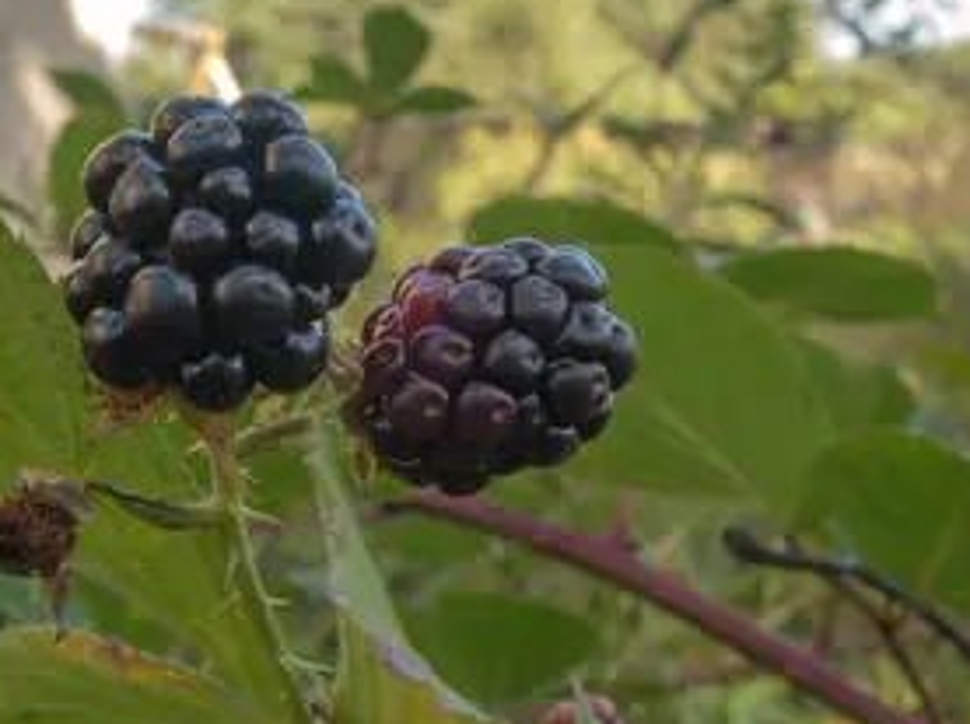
| width across the ripe black blackberry at <215, 253> | 19 mm. |
| Distance (the thorny stem at <295, 704>, the sunlit leaf at <99, 701>) | 20 mm. |
